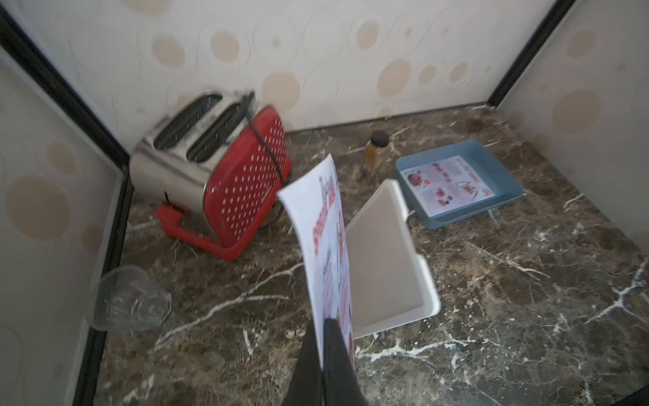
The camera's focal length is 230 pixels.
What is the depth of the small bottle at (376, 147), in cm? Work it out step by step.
Physical size ≈ 9.0 cm
Edge pixels: (367, 168), (384, 132)
Apparent size = √((384 − 367)² + (168 − 132)²) = 40 px
Depth = focal length × physical size / apparent size = 230 × 9.0 / 40 = 51.8 cm
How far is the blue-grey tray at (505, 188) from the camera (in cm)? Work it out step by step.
Physical size ≈ 19.0 cm
Edge pixels: (446, 146), (471, 216)
Apparent size = √((471 − 446)² + (216 − 146)²) = 74 px
Depth = focal length × physical size / apparent size = 230 × 19.0 / 74 = 59.1 cm
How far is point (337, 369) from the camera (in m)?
0.067
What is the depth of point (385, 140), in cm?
51.3
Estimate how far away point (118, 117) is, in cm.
53.2
